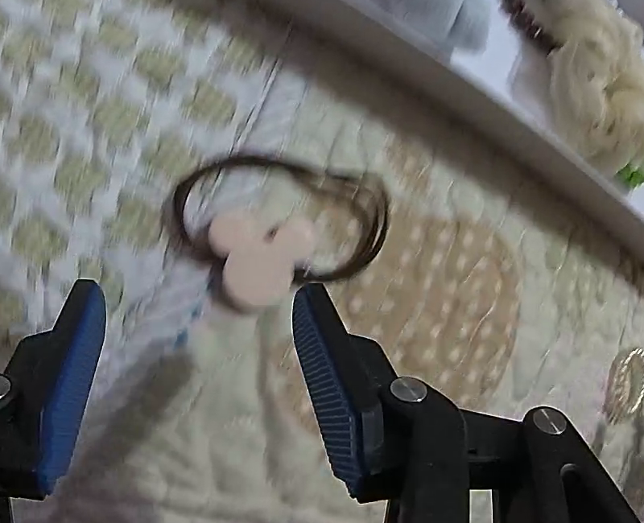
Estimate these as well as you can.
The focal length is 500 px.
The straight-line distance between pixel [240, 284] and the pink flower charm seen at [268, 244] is 0.7 in.
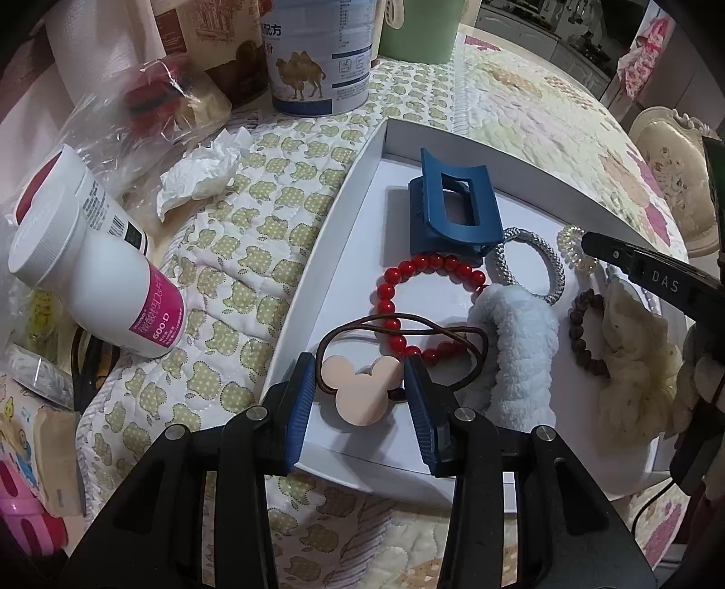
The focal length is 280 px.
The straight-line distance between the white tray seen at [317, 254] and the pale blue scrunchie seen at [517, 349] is 3.7 in.
